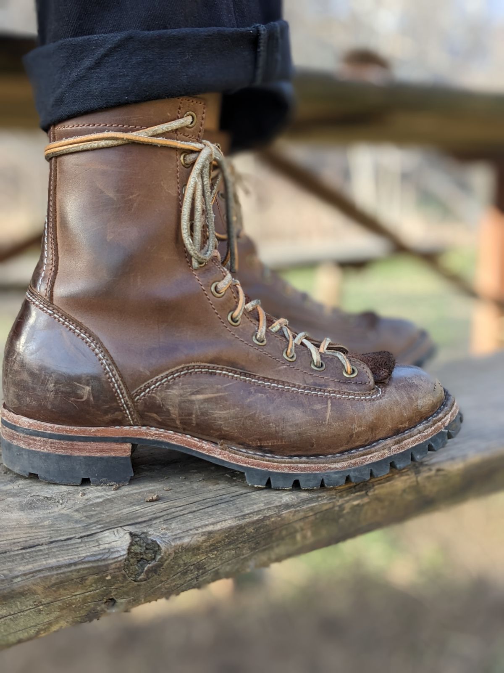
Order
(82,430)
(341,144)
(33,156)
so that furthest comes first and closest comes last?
(33,156)
(341,144)
(82,430)

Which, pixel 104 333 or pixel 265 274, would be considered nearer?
pixel 104 333

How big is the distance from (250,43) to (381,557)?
260cm

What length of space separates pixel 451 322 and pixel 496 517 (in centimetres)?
390

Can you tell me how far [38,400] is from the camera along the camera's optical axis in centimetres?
83

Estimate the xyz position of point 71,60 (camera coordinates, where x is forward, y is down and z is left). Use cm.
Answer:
(80, -36, 24)

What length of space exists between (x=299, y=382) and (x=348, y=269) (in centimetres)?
355

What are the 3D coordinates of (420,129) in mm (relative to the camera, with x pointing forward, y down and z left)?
(3461, -1182, -961)

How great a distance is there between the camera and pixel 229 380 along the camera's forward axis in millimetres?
850

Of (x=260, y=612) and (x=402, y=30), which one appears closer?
(x=260, y=612)

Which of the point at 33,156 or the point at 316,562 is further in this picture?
the point at 33,156

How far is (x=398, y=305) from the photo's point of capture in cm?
758

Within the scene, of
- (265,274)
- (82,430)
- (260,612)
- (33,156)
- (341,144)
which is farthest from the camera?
(33,156)

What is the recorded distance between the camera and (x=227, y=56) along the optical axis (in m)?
0.83

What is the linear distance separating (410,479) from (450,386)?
0.57m

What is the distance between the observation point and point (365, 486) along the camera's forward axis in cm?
90

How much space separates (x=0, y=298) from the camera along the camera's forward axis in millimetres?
4848

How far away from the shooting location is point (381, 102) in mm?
2658

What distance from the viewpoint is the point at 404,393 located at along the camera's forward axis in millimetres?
888

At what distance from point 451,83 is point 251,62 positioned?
217 cm

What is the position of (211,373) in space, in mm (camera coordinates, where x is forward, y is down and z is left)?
(848, 52, 56)

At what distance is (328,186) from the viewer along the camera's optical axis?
12.0ft

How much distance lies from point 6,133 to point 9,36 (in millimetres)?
2076
